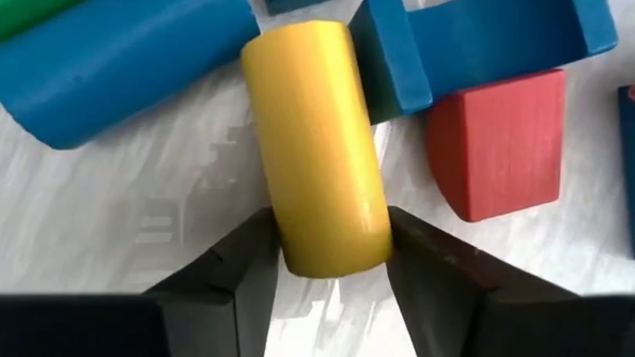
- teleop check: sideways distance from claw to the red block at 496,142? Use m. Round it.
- 0.04 meters right
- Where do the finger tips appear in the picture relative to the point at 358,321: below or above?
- above
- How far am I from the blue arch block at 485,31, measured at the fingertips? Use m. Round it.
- 0.07 meters
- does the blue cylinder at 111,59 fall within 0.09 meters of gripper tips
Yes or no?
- yes
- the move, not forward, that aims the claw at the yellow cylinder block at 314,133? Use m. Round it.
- 0.01 meters left, then 0.03 meters up
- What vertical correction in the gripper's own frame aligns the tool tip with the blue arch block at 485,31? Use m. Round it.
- 0.06 meters up
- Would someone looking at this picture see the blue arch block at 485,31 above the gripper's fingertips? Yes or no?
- yes
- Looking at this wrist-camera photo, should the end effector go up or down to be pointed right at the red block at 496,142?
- up
